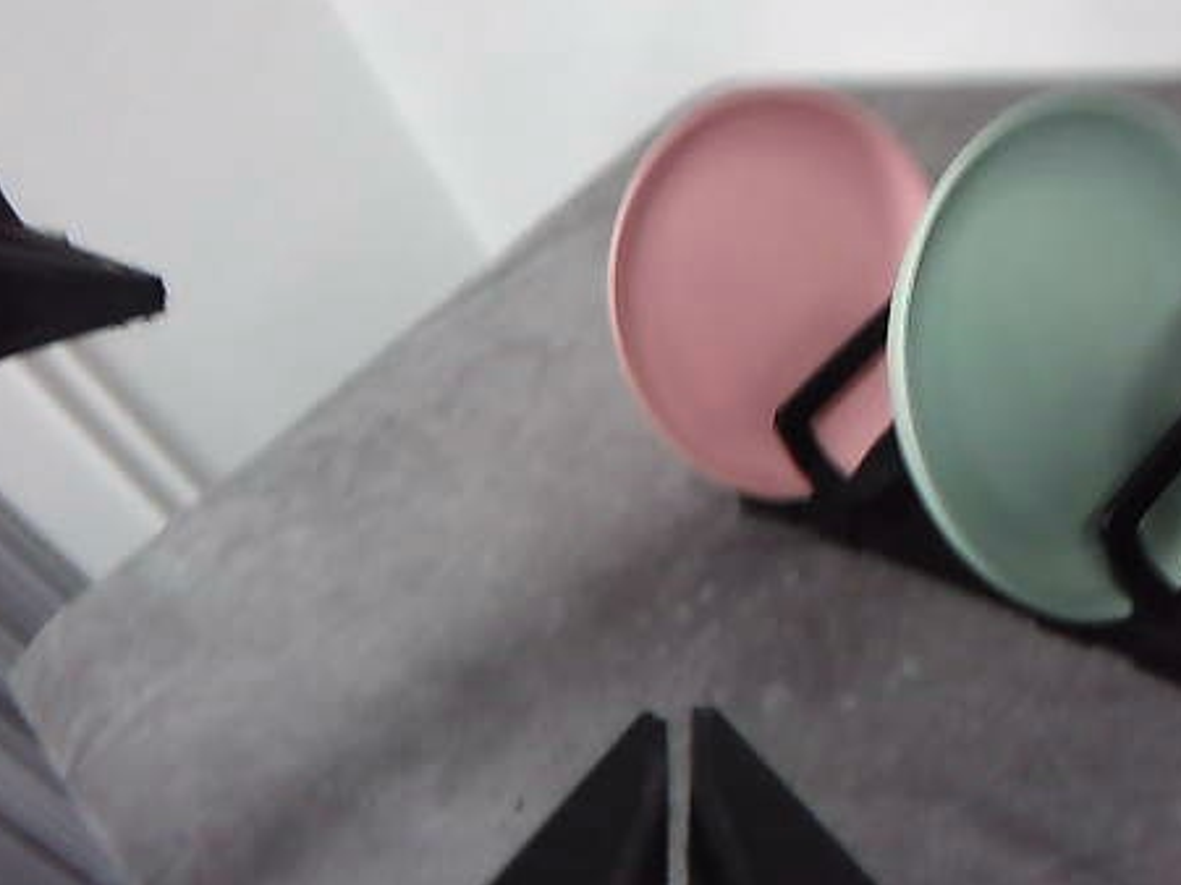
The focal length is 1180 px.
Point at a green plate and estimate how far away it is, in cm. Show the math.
Pixel: (1074, 260)
Opposite edges: (974, 564), (1128, 97)
Span in the image = sqrt((1128 - 974)^2 + (564 - 97)^2) = 492 px
Actual span ≈ 18.6 cm
Distance = focal length * actual span / span in the image = 1180 * 18.6 / 492 = 44.6 cm
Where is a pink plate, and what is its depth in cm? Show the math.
Pixel: (771, 210)
Opposite edges: (675, 444), (820, 93)
Span in the image = sqrt((820 - 675)^2 + (444 - 93)^2) = 380 px
Actual span ≈ 18.4 cm
Distance = focal length * actual span / span in the image = 1180 * 18.4 / 380 = 57.1 cm
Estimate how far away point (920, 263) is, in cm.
40.4
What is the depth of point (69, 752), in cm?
72.8
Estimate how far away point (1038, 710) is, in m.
0.466
